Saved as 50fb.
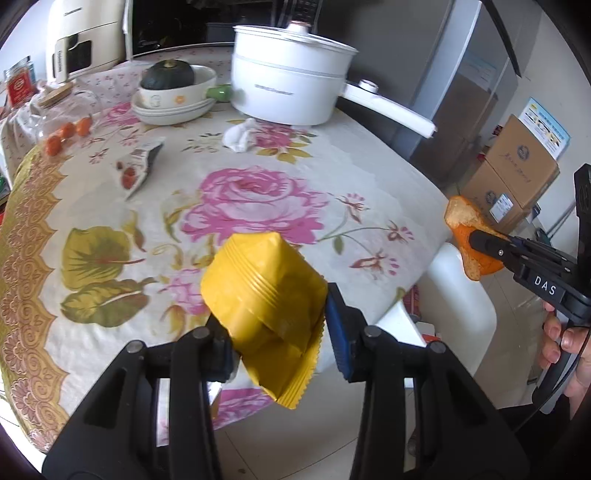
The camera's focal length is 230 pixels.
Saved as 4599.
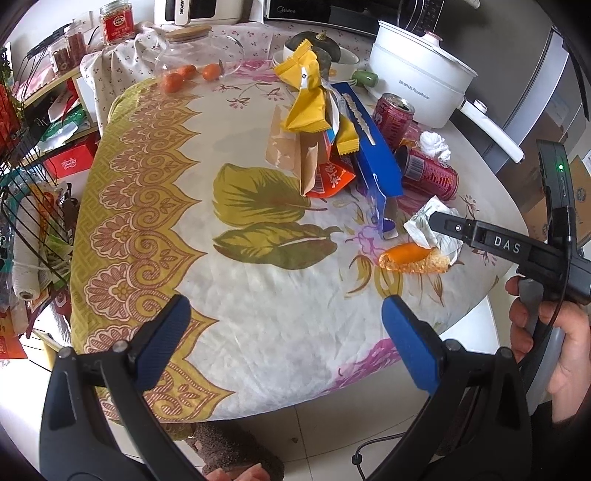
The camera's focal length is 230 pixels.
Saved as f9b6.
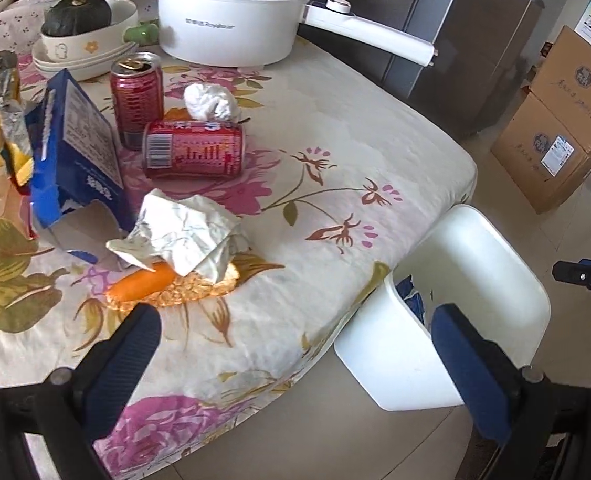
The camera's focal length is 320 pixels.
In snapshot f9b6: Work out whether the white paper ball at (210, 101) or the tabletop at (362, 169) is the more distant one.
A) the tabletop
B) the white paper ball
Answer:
A
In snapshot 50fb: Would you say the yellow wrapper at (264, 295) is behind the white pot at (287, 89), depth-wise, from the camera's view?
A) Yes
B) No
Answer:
B
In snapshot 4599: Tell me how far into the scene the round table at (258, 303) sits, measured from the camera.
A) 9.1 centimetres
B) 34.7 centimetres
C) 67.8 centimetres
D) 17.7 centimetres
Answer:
D
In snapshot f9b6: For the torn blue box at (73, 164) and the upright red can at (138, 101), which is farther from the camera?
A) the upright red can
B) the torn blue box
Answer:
A
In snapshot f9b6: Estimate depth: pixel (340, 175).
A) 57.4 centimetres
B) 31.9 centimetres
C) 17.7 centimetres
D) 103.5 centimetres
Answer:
B
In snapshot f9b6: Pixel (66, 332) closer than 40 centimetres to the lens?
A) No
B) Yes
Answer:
B
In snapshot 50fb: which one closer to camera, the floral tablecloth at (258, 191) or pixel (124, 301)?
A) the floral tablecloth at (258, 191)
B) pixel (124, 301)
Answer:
B
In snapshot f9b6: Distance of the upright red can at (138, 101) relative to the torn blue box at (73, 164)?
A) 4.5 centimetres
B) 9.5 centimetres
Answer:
B
